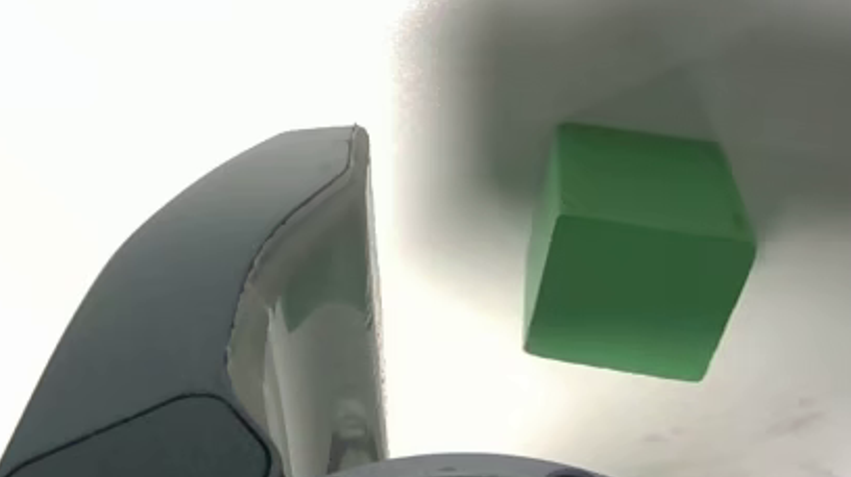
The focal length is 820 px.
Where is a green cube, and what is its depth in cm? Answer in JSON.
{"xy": [637, 250], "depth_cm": 16.4}
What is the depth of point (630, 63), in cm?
18.3
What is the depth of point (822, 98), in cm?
18.0
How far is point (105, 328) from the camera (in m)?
0.08
